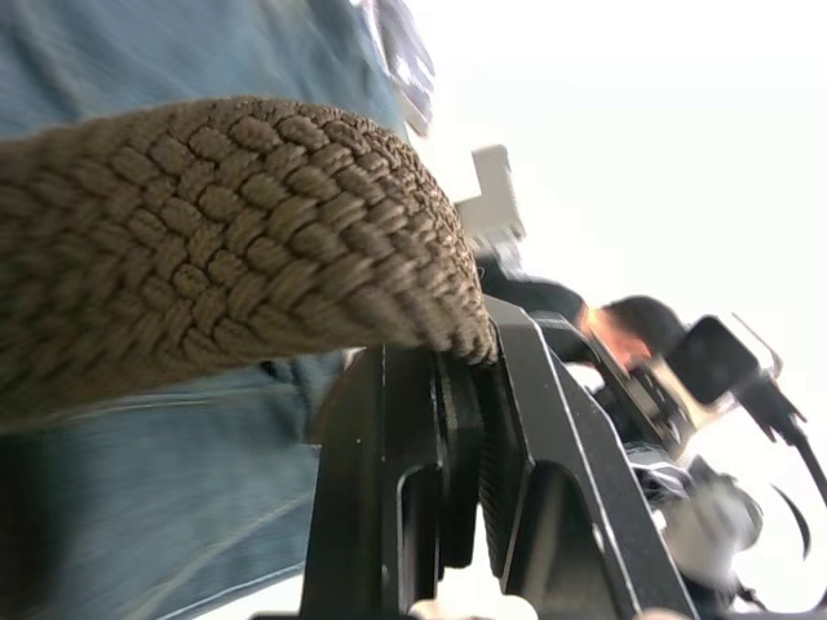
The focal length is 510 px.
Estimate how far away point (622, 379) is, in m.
0.267
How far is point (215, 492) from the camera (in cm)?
16.6
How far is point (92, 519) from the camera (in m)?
0.127
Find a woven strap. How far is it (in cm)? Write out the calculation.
Position in the image: (202, 238)
Opposite edges: (206, 101), (244, 365)
Apparent size = √((244 - 206)² + (365 - 101)²) = 267 px
Actual size ≈ 3.3 cm
Distance = focal length × actual size / apparent size = 510 × 3.3 / 267 = 6.3 cm
